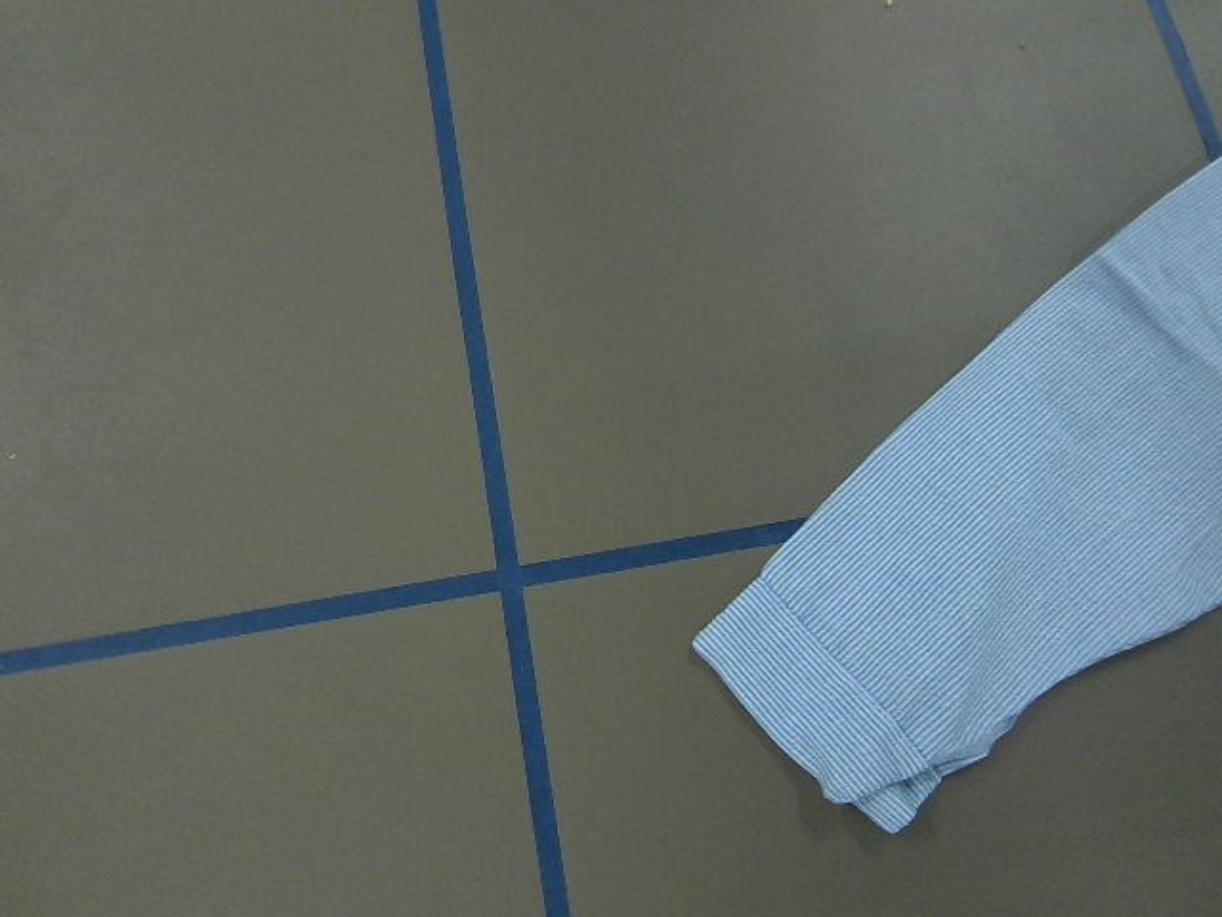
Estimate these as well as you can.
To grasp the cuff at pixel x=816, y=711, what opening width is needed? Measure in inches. 1.7 in or so.
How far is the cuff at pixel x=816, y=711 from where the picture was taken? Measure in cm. Its depth is about 38.6 cm.
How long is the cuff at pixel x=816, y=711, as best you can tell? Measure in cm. I'd put the cuff at pixel x=816, y=711 at 11.6 cm.
